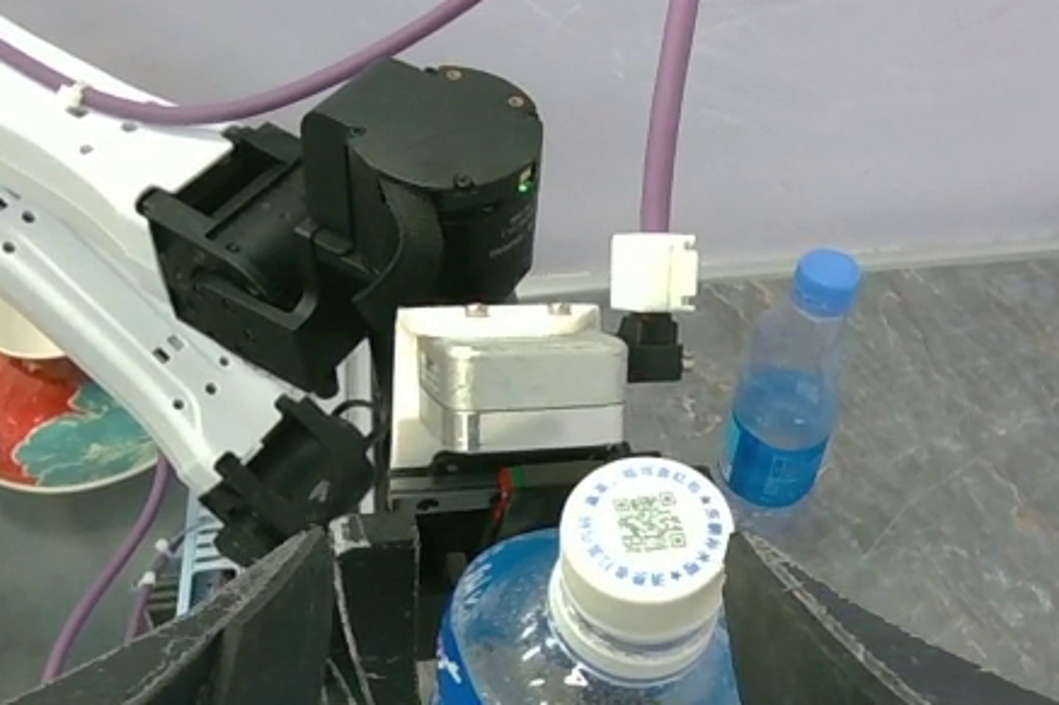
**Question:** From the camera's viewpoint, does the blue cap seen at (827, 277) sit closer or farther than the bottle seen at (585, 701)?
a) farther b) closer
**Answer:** a

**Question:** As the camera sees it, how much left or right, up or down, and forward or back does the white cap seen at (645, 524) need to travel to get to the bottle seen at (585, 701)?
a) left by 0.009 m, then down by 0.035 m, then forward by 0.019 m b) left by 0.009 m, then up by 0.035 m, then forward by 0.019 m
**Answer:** a

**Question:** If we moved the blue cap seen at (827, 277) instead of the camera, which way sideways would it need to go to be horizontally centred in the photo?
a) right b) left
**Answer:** b

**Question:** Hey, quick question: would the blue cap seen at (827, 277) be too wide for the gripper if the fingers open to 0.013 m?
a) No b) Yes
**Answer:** b

